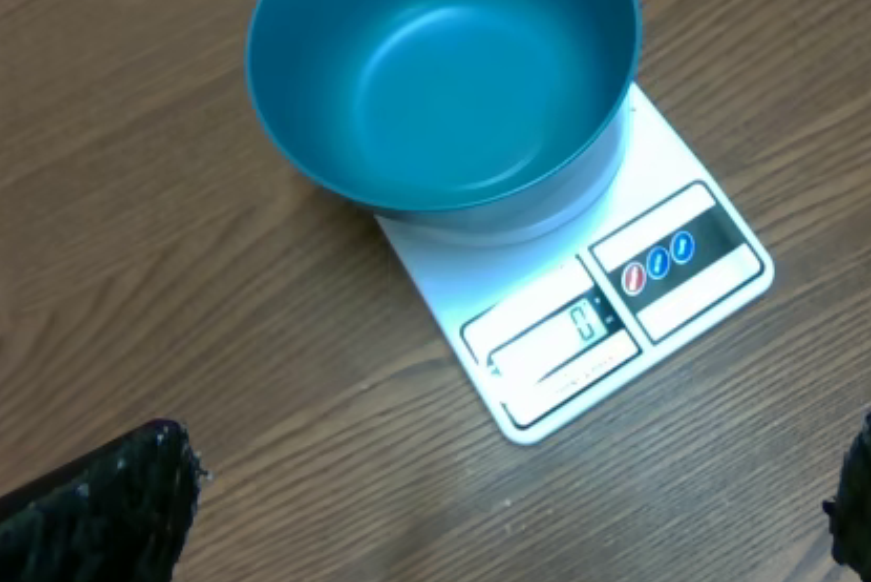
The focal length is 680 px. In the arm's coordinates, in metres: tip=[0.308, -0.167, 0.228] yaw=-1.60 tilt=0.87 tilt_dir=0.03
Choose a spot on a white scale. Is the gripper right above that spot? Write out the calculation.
White scale: at (569, 305)
Going straight down, the gripper lands at: (554, 502)
Gap right in the image ≈ 0.008 m
Gap up in the image ≈ 0.087 m
Image right, in the arm's axes = (cos(yaw), sin(yaw)) = (cos(-1.60), sin(-1.60)) = (-0.029, -1.000)
Image up, in the arm's axes = (-sin(yaw), cos(yaw)) = (1.000, -0.029)
Move = gap right × image right + gap up × image up = 0.008 × (-0.029, -1.000) + 0.087 × (1.000, -0.029) = (0.087, -0.011) m
Target = tip + move = (0.308, -0.167) + (0.087, -0.011) = (0.395, -0.178) m
Distance to move = √(0.087² + (-0.011)²) = 0.088 m
Lined up (within 0.02 m)? 0.088 ≥ 0.02, so no
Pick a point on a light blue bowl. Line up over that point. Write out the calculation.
Light blue bowl: at (443, 47)
Going straight down, the gripper lands at: (554, 502)
Gap right in the image ≈ -0.055 m
Gap up in the image ≈ 0.218 m
Image right, in the arm's axes = (cos(yaw), sin(yaw)) = (cos(-1.60), sin(-1.60)) = (-0.029, -1.000)
Image up, in the arm's axes = (-sin(yaw), cos(yaw)) = (1.000, -0.029)
Move = gap right × image right + gap up × image up = -0.055 × (-0.029, -1.000) + 0.218 × (1.000, -0.029) = (0.220, 0.049) m
Target = tip + move = (0.308, -0.167) + (0.220, 0.049) = (0.528, -0.118) m
Distance to move = √(0.220² + 0.049²) = 0.225 m
Lined up before the move (within 0.02 m)? 0.225 ≥ 0.02, so no
